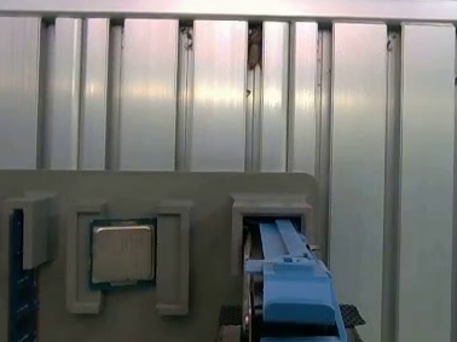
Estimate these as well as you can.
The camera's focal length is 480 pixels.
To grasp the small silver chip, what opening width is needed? 1.3 inches
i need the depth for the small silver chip 10.0 inches
